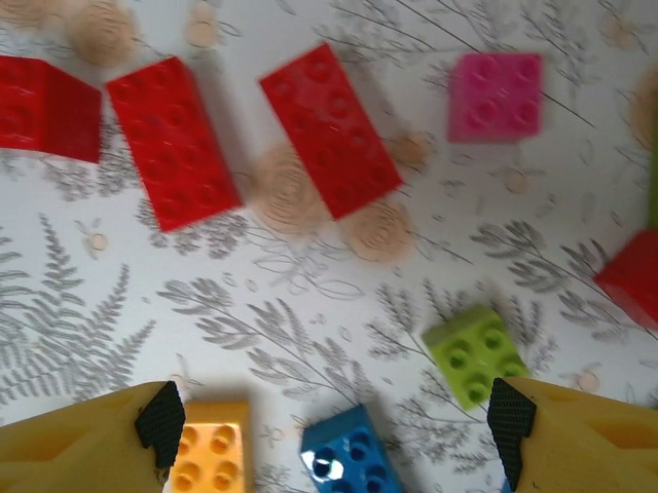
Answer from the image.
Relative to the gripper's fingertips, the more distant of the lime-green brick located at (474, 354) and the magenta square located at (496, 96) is the magenta square.
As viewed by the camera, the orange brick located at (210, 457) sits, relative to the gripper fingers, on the left.
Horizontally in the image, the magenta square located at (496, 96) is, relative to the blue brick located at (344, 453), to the right.
